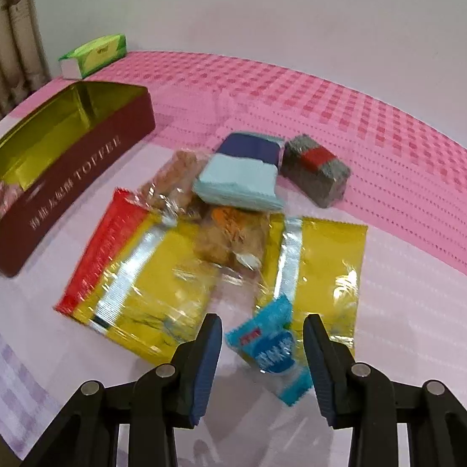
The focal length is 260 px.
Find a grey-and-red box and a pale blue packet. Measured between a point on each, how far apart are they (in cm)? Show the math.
Grey-and-red box: at (316, 168), depth ~ 19.4 cm
Pale blue packet: at (238, 179), depth ~ 16.5 cm
Gap in the image plane ~ 6.1 cm
Depth gap = 19.4 - 16.5 = 2.9 cm
Total distance = sqrt(gap in the image plane**2 + depth gap**2) = sqrt(6.1**2 + 2.9**2) = 6.8 cm
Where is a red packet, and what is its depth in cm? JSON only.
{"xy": [103, 251], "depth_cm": 15.8}
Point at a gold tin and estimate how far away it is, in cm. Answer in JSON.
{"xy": [65, 107], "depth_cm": 24.8}
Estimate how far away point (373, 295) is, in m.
0.181
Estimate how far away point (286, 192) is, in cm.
22.0
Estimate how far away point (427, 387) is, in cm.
6.2
